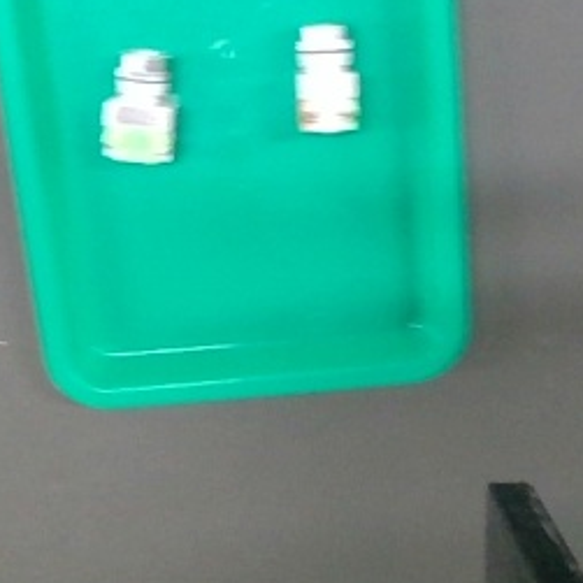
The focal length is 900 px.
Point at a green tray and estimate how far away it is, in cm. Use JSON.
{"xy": [272, 263], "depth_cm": 57.4}
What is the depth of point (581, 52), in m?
0.546
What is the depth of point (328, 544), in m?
0.625
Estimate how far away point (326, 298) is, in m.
0.579
